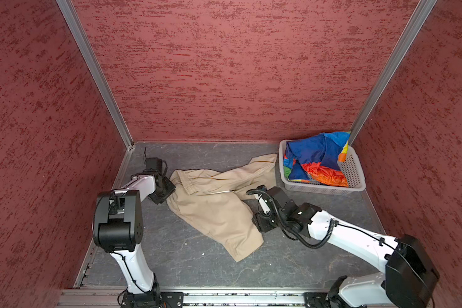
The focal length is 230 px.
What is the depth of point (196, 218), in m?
0.934
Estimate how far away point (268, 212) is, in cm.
75.5
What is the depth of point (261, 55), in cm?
89.8
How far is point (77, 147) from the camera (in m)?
0.849
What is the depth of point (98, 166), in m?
1.003
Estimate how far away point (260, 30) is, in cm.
82.6
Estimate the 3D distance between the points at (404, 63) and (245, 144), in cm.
74.8
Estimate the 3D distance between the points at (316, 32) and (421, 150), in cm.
56.3
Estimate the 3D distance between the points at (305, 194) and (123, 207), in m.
0.787
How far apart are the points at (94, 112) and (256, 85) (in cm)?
70.3
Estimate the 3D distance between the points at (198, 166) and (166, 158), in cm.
17.8
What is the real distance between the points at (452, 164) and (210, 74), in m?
0.888
